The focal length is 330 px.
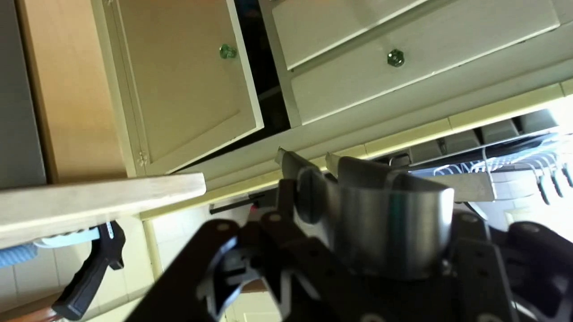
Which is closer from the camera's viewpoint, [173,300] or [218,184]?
[173,300]

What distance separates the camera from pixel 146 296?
0.08 metres

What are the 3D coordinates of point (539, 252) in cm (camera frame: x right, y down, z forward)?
(8.1, 2.9, 10.6)

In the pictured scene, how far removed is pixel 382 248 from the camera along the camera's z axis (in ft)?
0.33

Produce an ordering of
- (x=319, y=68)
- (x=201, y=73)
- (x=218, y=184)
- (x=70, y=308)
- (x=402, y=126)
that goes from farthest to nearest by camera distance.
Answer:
(x=218, y=184)
(x=201, y=73)
(x=319, y=68)
(x=402, y=126)
(x=70, y=308)

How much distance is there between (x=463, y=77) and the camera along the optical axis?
49.2 cm

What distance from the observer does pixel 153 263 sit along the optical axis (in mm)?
1070

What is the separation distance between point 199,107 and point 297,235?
0.68 m

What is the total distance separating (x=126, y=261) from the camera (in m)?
1.01

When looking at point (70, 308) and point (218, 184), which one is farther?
point (218, 184)

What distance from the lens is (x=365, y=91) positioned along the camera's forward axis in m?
0.57

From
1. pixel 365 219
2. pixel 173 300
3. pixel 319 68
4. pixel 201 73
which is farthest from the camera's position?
pixel 201 73

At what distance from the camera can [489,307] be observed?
0.07 meters

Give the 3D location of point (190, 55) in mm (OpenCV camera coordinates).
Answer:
(-217, -238, 735)

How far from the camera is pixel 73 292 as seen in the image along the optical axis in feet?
1.46

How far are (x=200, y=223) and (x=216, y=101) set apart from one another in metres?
0.67

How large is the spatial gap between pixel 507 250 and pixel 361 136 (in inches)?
19.59

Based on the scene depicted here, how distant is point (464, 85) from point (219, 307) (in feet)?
1.68

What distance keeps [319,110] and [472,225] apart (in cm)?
52.5

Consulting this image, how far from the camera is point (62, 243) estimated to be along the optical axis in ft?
1.50

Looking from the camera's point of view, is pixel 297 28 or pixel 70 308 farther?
pixel 297 28

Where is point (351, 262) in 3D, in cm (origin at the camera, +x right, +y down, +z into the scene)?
(2.1, 3.3, 10.8)

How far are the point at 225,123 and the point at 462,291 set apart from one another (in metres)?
0.65
